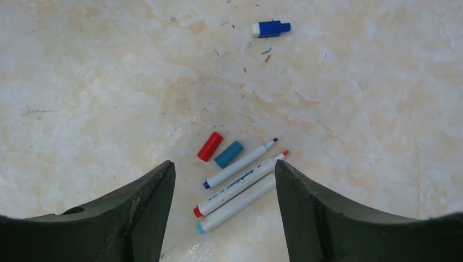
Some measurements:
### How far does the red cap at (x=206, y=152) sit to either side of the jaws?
Left: 2 cm.

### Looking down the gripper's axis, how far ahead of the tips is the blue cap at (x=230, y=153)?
Approx. 6 cm.

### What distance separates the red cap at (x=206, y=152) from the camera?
Approx. 23 cm.

